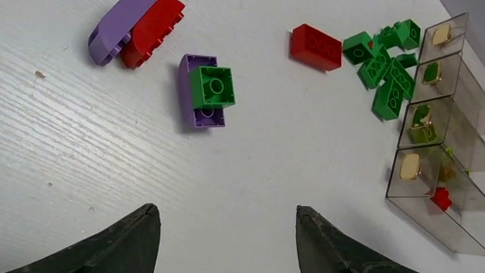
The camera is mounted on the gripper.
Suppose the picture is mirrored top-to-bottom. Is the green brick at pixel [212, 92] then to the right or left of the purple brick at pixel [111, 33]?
right
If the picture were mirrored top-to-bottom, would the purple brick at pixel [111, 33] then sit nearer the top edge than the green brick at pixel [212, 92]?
no
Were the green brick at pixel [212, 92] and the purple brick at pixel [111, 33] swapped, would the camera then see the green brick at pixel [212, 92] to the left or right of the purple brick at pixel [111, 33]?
left
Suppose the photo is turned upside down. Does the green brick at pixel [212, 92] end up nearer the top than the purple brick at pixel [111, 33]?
yes
